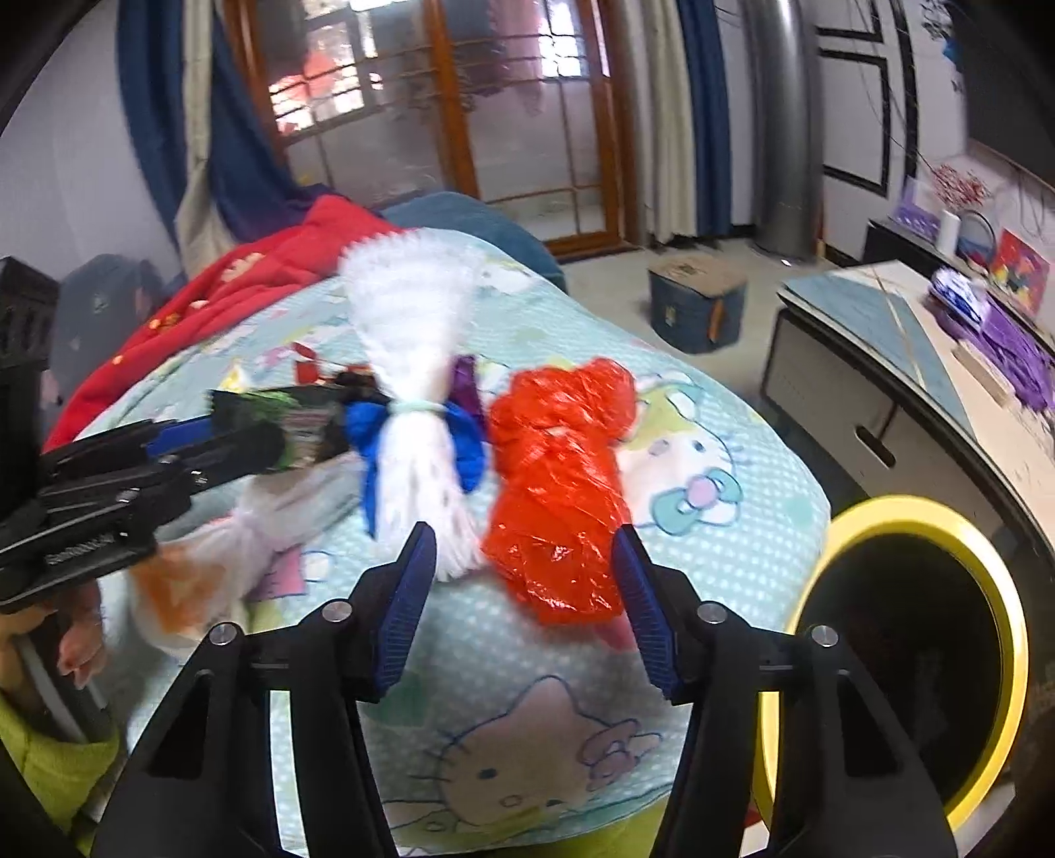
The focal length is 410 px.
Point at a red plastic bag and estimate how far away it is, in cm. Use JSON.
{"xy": [558, 511], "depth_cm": 13.4}
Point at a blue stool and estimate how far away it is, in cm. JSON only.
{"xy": [697, 293], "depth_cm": 104.3}
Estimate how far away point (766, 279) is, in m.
1.559
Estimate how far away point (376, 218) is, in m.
0.466
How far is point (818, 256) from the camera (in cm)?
172.3
